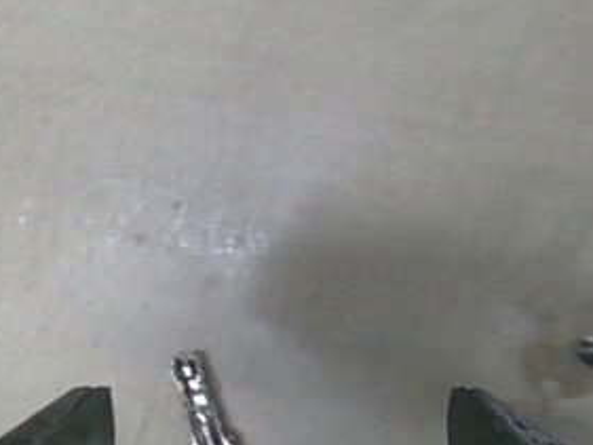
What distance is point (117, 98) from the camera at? Around 17.5 centimeters.
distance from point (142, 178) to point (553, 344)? Around 8.2 centimeters.
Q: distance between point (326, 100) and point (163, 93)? Around 3.2 centimeters.
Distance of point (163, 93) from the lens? Around 17.1 centimeters.
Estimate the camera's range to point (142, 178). Around 17.7 centimeters.
